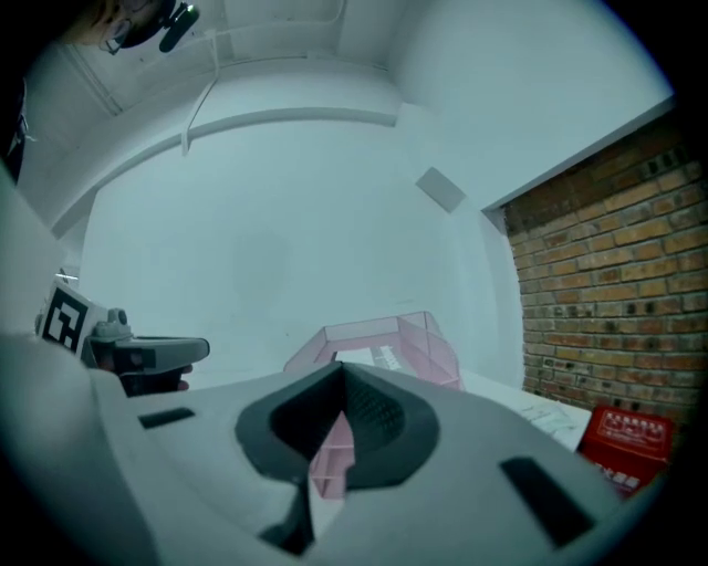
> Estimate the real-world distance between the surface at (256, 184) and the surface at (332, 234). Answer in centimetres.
40.6 centimeters
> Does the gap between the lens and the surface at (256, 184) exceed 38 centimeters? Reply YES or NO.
YES
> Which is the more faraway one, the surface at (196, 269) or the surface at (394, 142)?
the surface at (394, 142)
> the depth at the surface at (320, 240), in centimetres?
61.5 centimeters
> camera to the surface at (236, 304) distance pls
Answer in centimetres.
53.4 centimeters
